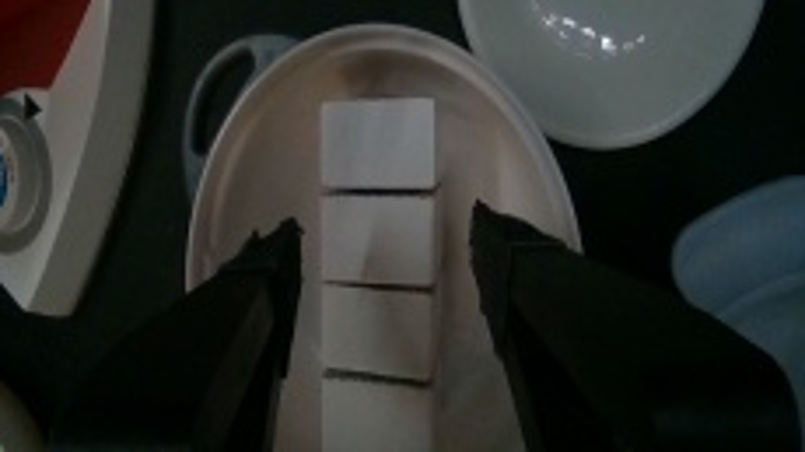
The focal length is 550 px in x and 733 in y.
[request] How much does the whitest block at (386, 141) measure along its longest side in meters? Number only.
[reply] 0.034
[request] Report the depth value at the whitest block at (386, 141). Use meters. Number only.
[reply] 0.166
